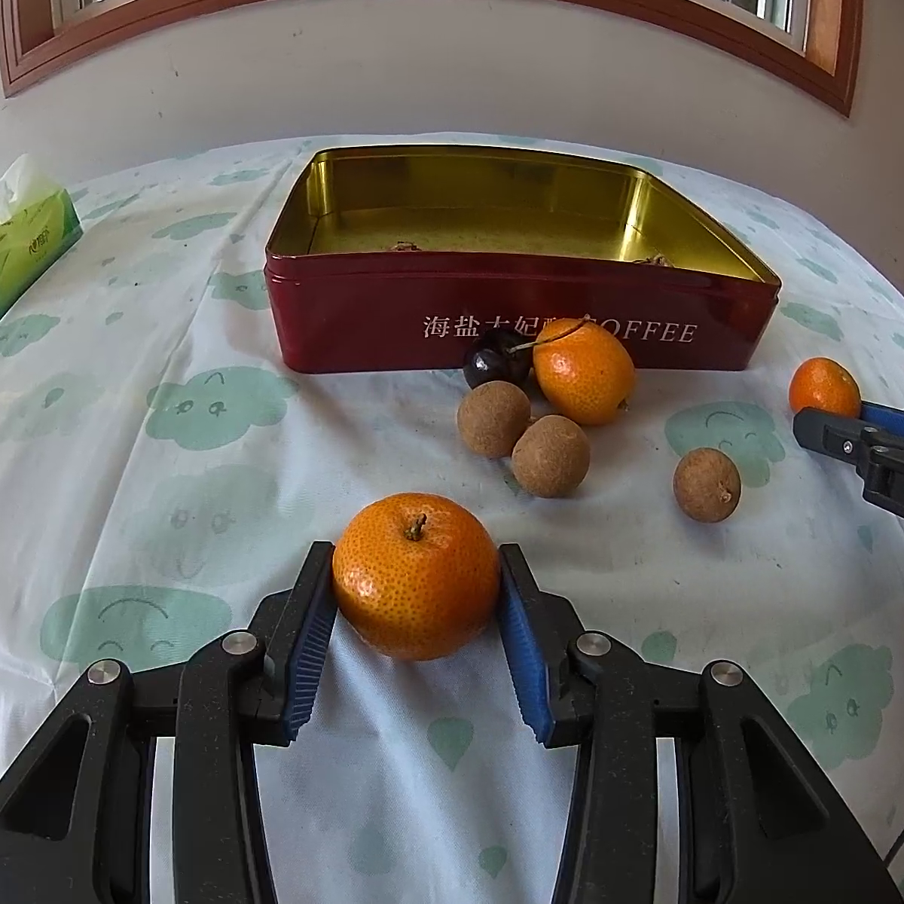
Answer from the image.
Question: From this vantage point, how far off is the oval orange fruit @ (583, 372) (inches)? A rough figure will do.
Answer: about 6 inches

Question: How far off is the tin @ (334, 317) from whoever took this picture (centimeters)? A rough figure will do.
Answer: about 17 centimeters

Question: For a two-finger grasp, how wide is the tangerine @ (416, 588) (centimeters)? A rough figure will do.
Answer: about 4 centimeters

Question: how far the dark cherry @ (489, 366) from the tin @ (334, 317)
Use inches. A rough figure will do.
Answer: about 2 inches

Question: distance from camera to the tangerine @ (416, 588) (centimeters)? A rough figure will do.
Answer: about 9 centimeters

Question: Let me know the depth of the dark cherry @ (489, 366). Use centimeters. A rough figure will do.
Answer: about 16 centimeters

